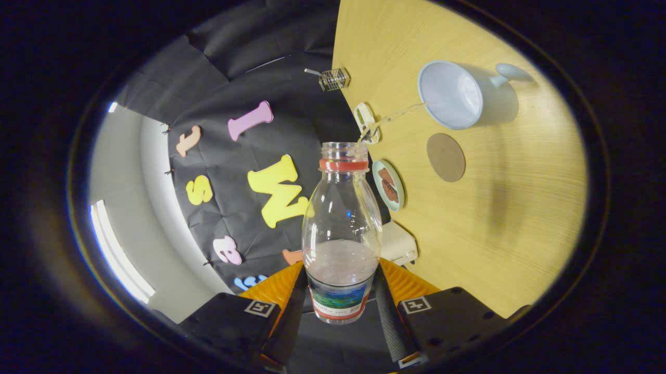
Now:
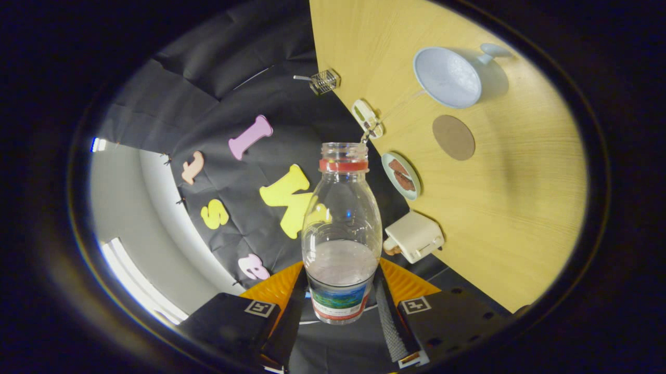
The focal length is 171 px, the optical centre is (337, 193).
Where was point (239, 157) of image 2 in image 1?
[235, 138]
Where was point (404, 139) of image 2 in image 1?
[397, 150]
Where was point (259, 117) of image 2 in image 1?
[263, 103]
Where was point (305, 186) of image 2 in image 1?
[293, 177]
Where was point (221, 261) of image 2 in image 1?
[196, 238]
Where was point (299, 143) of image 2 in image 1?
[296, 135]
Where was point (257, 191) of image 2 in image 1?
[245, 174]
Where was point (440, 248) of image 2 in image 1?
[412, 262]
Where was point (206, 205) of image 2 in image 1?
[193, 180]
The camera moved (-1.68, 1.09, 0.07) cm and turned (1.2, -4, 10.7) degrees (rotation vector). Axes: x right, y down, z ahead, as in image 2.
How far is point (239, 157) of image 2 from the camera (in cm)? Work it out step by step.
Match in image 1: (235, 138)
Lens distortion: too large to triangulate
Depth by eye ≈ 86.1 cm
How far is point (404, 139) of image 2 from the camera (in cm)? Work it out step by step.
Match in image 1: (397, 150)
Lens distortion: too large to triangulate
Depth by eye ≈ 39.9 cm
